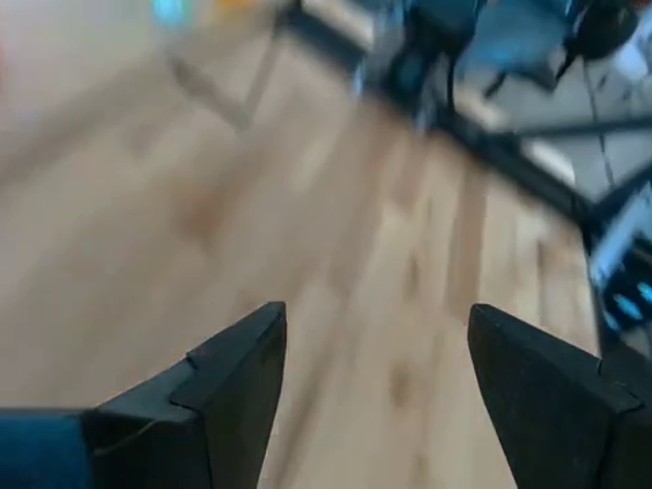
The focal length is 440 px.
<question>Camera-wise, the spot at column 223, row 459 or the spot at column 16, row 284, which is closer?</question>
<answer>the spot at column 223, row 459</answer>
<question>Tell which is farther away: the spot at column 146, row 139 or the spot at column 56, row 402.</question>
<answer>the spot at column 146, row 139</answer>
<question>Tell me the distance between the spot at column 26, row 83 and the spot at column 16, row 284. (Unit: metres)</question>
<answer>0.195 meters</answer>
